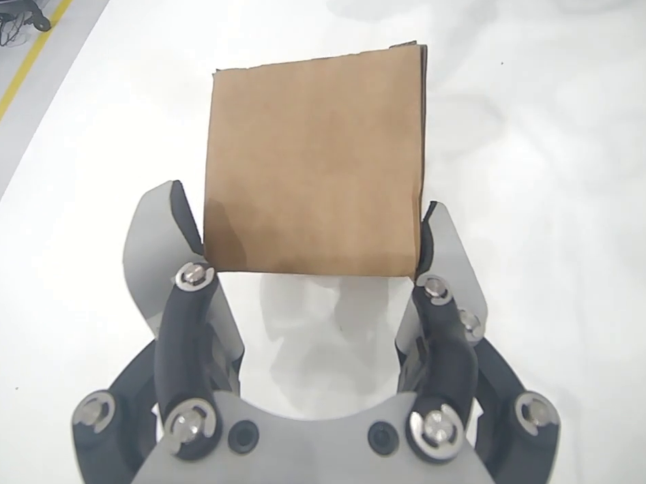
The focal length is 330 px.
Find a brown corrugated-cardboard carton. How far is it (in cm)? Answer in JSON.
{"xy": [317, 148], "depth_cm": 11.3}
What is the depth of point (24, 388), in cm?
19.7
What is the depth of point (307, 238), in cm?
10.7
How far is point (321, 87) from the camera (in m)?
0.12
